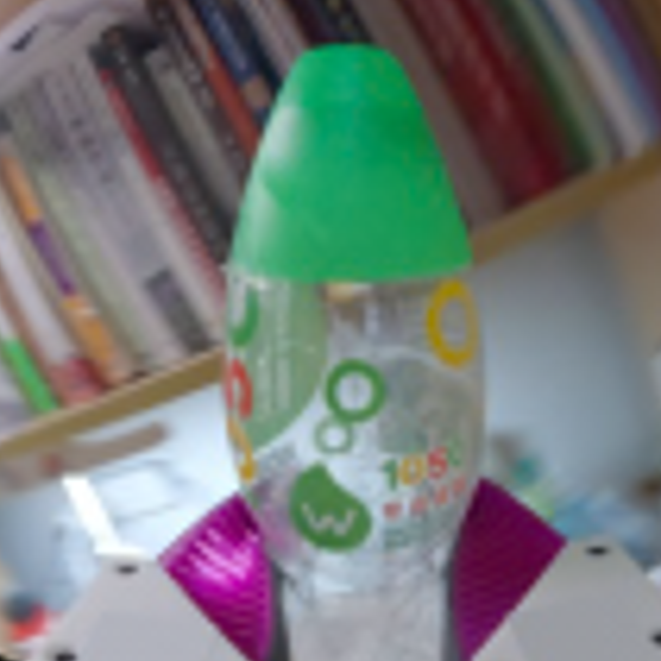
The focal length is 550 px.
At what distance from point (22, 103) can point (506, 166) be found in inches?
15.55

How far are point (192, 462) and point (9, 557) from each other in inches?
16.64

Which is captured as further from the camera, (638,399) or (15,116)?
(638,399)

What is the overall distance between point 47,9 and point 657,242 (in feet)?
1.78

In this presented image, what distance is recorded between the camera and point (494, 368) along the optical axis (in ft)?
2.35

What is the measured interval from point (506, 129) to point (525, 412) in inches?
18.33

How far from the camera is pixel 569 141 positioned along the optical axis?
35.0 centimetres

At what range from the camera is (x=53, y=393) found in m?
0.41

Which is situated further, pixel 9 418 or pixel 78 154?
pixel 9 418

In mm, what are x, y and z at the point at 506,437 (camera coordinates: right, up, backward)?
(239, -152, -723)

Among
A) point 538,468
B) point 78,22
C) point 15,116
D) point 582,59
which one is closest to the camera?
point 582,59

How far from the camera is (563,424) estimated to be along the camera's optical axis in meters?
0.72

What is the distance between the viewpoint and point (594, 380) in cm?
70.6

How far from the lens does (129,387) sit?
360mm

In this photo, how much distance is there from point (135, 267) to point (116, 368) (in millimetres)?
77

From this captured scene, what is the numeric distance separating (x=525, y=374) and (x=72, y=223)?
22.92 inches

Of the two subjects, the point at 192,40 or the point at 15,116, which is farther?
the point at 15,116

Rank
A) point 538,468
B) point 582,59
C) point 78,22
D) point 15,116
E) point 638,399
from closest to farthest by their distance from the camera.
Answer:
point 582,59 < point 78,22 < point 15,116 < point 538,468 < point 638,399

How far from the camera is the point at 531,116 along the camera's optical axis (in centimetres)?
35.3

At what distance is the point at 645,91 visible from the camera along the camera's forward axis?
0.968ft

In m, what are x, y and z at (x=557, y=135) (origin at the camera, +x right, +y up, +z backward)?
(0.163, 0.136, -0.353)

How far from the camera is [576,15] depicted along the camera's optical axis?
29.8 cm

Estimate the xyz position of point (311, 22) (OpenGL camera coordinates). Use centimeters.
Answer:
(-1.4, 20.3, -32.5)
